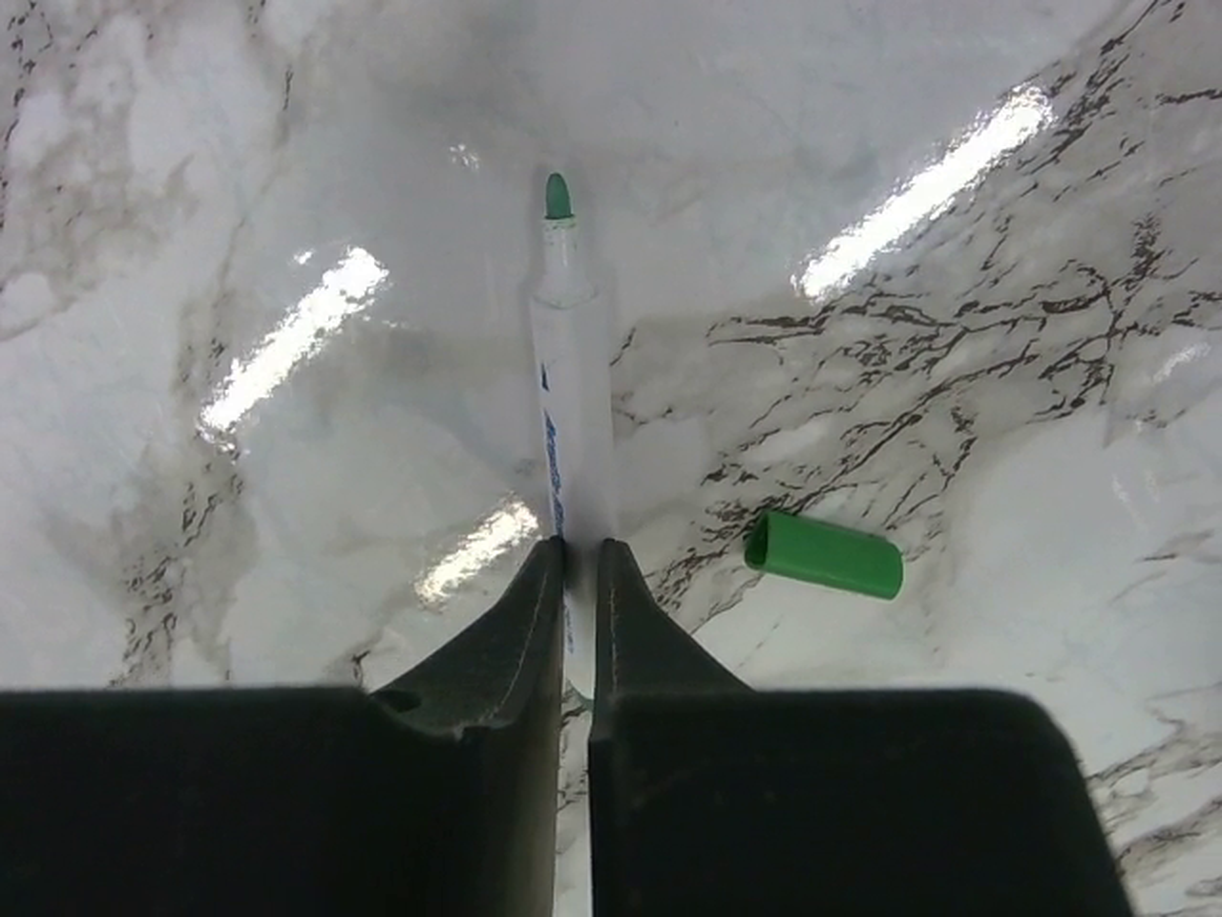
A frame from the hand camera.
Range to the green-tipped white marker pen? Answer in a sentence. The green-tipped white marker pen lies at roughly 13.2 cm from the camera.
how long is the small green plastic cap @ [787, 545] actually, not in the image
Answer in a sentence. The longest visible dimension of the small green plastic cap @ [787, 545] is 3.1 cm.
Do you know how wide the small green plastic cap @ [787, 545] is? Answer in a sentence. The small green plastic cap @ [787, 545] is approximately 1.2 cm in width.
